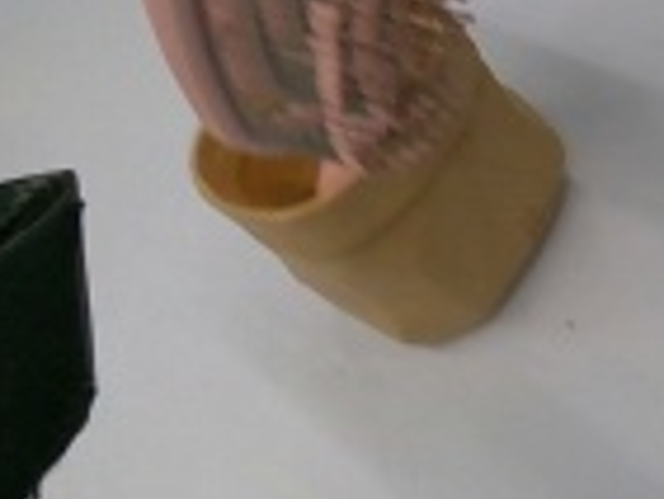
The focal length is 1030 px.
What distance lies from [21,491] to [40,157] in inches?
14.85

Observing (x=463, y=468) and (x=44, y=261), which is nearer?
(x=44, y=261)

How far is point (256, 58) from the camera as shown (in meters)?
0.162

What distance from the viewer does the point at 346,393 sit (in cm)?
30.5

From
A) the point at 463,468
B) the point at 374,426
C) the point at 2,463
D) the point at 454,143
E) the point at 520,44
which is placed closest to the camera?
the point at 2,463

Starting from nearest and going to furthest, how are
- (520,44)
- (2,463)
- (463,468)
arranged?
(2,463), (463,468), (520,44)

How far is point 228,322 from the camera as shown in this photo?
1.126 ft

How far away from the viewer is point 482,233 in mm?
268

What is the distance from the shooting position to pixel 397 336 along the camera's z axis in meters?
0.292

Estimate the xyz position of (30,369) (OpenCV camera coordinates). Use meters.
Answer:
(-0.023, 0.009, 0.084)

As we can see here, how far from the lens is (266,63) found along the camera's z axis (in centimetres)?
16.3

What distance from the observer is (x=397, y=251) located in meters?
0.255

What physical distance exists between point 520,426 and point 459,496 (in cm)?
2.4

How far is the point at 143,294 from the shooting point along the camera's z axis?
1.218 ft

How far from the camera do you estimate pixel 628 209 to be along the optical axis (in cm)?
28.4

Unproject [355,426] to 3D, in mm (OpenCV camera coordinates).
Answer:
(8, 49, 298)

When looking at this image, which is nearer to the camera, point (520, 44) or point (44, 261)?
point (44, 261)

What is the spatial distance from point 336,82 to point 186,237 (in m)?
0.214

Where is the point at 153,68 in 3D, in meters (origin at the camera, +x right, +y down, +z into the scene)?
(-0.074, -0.077, 0.438)

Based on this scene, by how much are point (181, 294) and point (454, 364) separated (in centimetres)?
11.2

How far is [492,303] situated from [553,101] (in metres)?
0.075

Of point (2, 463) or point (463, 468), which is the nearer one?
point (2, 463)

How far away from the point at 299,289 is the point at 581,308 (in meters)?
0.096
